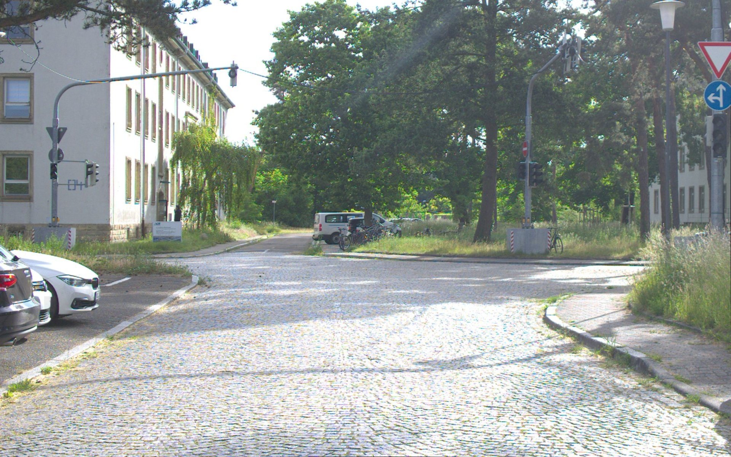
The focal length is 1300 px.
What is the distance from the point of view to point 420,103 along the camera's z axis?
53.2 m

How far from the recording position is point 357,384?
39.6 ft

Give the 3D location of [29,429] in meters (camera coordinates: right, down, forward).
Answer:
(-2.52, 1.54, 9.84)

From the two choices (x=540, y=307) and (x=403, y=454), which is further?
(x=540, y=307)

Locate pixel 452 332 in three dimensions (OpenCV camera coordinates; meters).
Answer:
(1.22, 1.48, 17.88)

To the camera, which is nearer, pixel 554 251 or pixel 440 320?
pixel 440 320

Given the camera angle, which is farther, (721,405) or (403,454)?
(721,405)

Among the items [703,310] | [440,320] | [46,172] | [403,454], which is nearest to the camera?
[403,454]

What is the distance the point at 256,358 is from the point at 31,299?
2610 mm

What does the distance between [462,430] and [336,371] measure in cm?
365

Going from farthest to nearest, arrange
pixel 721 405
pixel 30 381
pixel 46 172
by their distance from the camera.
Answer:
pixel 46 172 → pixel 30 381 → pixel 721 405

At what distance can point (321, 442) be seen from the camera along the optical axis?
9010 mm

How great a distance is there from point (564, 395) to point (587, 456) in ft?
9.79

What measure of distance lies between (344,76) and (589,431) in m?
57.7

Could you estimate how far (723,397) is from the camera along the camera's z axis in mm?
11800

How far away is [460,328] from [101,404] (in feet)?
27.3

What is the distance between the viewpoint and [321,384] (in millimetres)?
12057

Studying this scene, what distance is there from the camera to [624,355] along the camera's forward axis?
14539mm

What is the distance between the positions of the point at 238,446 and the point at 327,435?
710 mm

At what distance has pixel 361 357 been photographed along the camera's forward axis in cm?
1433

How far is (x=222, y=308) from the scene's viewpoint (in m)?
22.8

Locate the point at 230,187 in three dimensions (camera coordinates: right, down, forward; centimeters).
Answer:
(-789, -216, 7745)

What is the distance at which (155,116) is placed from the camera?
68110 millimetres
